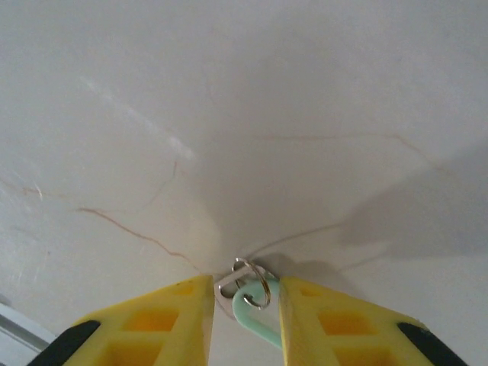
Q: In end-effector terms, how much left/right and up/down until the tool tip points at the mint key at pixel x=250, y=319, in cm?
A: right by 0.2, down by 2.2
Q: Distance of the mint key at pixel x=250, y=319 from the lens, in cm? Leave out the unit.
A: 11.0
